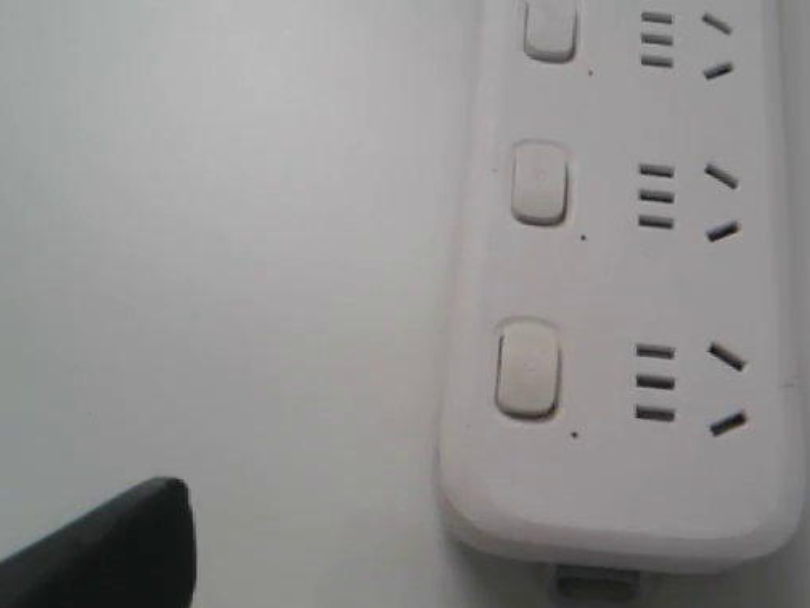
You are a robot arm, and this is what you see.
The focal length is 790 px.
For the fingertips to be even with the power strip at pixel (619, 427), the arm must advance 31 millimetres.
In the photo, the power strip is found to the right of the gripper.
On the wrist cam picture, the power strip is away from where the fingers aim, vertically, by 7 millimetres up.
